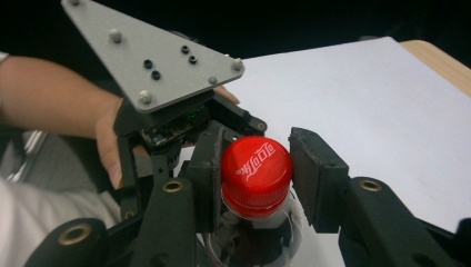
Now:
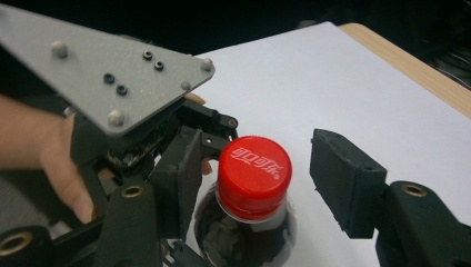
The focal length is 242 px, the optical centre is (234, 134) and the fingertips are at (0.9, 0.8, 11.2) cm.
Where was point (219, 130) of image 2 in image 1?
[248, 131]
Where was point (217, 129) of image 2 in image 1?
[246, 130]
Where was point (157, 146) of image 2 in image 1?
[185, 133]
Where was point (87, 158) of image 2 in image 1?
[125, 131]
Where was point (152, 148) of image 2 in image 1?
[181, 134]
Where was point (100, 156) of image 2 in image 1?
[136, 132]
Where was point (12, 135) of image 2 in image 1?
[84, 106]
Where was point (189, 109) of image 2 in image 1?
[222, 106]
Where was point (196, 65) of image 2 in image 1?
[227, 63]
